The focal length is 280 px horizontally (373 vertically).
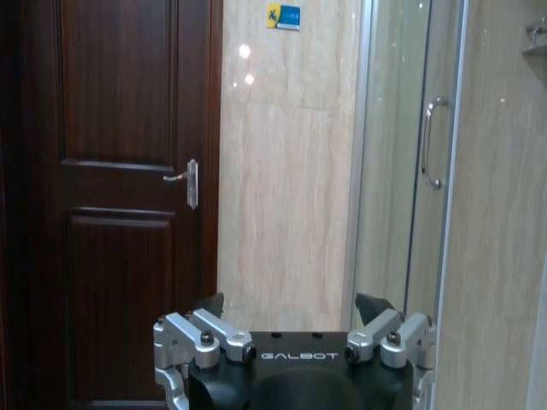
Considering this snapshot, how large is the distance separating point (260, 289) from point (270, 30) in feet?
2.406

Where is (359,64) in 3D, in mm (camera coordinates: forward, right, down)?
(1045, 305, -398)

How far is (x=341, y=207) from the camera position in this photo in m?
1.086

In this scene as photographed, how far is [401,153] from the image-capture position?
0.784 metres

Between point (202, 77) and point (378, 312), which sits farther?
point (202, 77)

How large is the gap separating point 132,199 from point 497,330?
5.138ft

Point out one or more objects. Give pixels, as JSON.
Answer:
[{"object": "small blue sign", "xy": [283, 15]}]

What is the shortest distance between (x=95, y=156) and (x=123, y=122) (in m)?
0.151

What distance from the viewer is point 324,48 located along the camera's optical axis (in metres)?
1.039

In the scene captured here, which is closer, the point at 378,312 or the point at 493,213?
the point at 378,312

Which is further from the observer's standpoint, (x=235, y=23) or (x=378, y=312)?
(x=235, y=23)

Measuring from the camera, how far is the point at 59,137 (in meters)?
1.065

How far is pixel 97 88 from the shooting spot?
1066mm

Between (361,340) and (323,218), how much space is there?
960 millimetres

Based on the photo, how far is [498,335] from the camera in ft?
3.826

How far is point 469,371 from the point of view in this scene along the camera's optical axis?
1170 millimetres

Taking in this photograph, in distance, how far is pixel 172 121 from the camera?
43.30 inches

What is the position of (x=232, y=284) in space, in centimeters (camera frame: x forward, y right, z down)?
(107.0, -17.6, 23.0)
